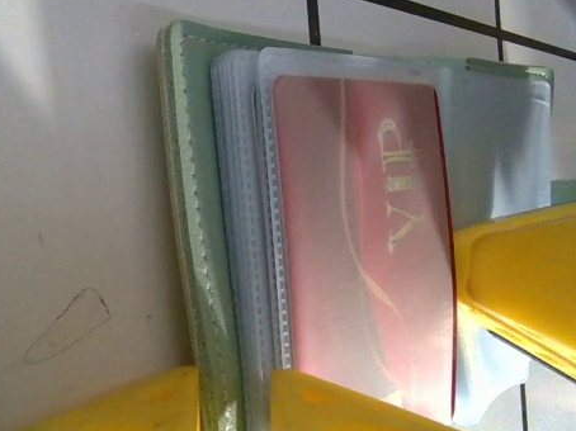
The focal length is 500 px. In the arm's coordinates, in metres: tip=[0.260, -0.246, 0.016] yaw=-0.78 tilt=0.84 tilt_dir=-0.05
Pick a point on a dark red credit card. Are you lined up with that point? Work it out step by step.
Dark red credit card: pixel (358, 233)
Going straight down, the gripper lands at: (236, 393)
Offset right in the picture: about 0.024 m
Offset up in the picture: about 0.031 m
Picture right, in the arm's axes = (cos(yaw), sin(yaw)) = (cos(-0.78), sin(-0.78)) = (0.711, -0.703)
Picture up, in the arm's axes = (-sin(yaw), cos(yaw)) = (0.703, 0.711)
Move = offset right * picture right + offset up * picture up = 0.024 * (0.711, -0.703) + 0.031 * (0.703, 0.711) = (0.039, 0.005) m
Target = tip + move = (0.260, -0.246) + (0.039, 0.005) = (0.299, -0.241) m
Distance to move = sqrt(0.039^2 + 0.005^2) = 0.039 m
Lined up (within 0.02 m)? 0.039 >= 0.02, so no
